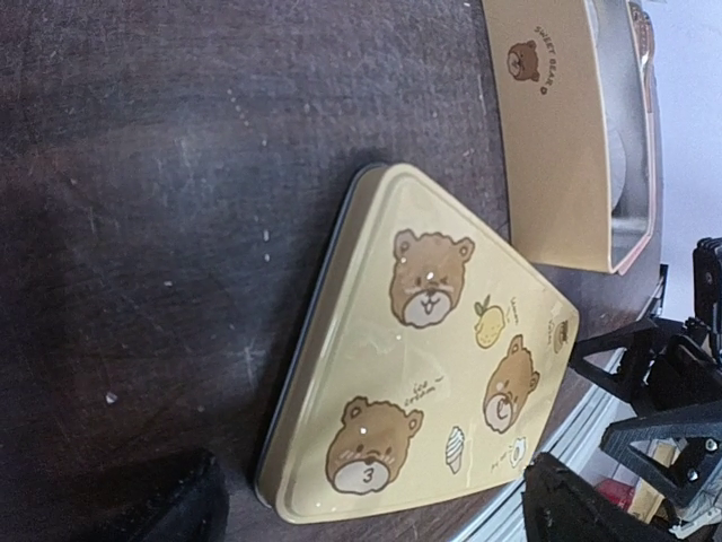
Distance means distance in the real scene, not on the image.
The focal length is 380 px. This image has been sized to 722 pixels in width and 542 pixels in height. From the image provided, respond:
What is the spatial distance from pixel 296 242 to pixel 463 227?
5.8 cm

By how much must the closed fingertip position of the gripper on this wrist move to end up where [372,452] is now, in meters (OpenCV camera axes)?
(0.000, 0.002, 0.023)

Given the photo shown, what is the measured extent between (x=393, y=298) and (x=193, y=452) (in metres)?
0.073

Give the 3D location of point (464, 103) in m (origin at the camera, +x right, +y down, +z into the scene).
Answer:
(0.038, -0.073, 0.140)

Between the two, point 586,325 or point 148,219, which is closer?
point 148,219

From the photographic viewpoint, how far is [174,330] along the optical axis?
0.275 ft

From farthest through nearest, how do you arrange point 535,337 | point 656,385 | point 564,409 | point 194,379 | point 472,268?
1. point 564,409
2. point 656,385
3. point 535,337
4. point 472,268
5. point 194,379

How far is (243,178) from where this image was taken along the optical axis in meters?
0.090

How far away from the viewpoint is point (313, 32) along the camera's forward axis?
0.308 ft

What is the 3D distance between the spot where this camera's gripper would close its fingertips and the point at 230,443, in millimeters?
42

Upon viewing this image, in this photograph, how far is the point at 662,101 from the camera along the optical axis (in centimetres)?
50.5

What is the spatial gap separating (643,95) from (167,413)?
0.960 feet

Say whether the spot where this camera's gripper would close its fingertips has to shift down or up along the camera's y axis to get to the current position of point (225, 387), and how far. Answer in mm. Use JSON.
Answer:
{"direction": "up", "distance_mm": 25}

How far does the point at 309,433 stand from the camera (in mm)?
99

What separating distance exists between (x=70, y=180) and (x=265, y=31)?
0.063m

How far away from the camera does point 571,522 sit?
0.215ft

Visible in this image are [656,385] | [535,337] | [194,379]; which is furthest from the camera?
[656,385]

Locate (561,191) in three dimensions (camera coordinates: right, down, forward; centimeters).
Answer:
(8.2, -3.9, 14.6)

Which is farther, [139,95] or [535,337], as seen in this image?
[535,337]

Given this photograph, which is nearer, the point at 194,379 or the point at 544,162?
the point at 194,379

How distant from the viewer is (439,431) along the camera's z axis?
0.139m

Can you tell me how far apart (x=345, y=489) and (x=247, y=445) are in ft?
0.115

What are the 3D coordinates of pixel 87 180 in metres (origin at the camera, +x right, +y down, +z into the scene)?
(-0.062, -0.022, 0.065)

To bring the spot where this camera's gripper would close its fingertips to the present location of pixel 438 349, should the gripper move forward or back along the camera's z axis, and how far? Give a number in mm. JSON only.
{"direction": "forward", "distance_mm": 37}

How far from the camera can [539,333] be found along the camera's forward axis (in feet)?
0.607

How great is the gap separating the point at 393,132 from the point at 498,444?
15.6cm

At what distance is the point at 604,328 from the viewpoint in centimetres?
31.9
